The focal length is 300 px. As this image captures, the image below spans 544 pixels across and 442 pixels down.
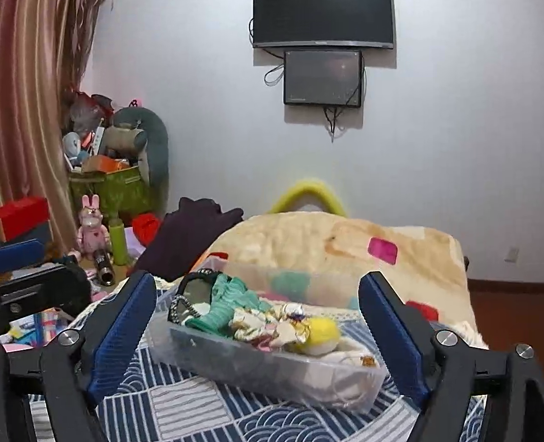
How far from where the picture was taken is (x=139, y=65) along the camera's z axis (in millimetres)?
1677

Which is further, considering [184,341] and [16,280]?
[184,341]

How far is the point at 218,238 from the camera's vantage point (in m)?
0.902

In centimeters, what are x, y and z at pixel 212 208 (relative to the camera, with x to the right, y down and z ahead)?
(-21.5, -4.5, 109.1)

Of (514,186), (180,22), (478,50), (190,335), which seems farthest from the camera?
(180,22)

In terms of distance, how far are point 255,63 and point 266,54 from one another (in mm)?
82

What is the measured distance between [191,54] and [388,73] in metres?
1.125

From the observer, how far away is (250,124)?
1613 millimetres

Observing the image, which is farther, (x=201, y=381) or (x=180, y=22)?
(x=180, y=22)

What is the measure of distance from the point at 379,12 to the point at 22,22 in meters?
2.027

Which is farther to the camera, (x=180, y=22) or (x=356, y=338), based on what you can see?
(x=180, y=22)

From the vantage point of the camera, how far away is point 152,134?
65.98 inches

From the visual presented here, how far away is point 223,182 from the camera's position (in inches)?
70.00

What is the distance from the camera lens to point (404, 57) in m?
1.251

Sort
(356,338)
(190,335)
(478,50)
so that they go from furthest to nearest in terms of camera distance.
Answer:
(478,50) → (356,338) → (190,335)

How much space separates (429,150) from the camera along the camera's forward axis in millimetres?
1374

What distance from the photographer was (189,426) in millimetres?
237

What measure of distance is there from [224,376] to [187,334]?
0.205 ft

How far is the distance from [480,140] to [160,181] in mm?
1862

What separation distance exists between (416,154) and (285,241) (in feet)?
3.269

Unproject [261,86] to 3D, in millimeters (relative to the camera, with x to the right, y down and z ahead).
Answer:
(-49, -720, 1519)

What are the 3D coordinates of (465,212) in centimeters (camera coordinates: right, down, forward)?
(105.3, -2.5, 141.5)

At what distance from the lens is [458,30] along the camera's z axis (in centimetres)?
110.2
